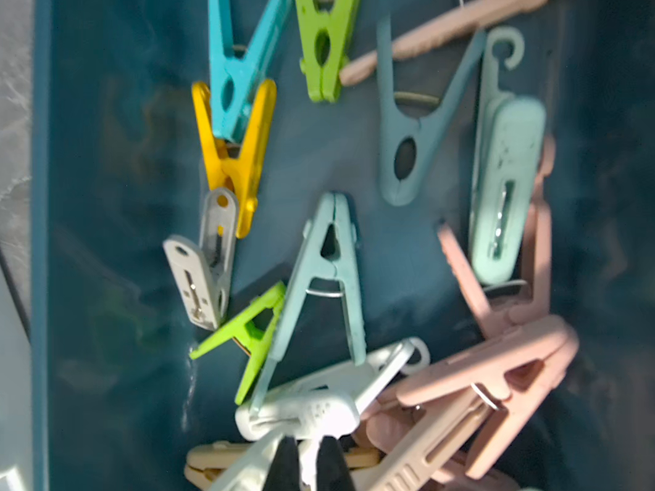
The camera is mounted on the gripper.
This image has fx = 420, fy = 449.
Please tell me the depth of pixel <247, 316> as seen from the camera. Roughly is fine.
That's 16cm.
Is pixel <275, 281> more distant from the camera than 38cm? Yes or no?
no
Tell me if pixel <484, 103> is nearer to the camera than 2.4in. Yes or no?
no
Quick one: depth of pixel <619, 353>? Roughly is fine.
About 11cm.
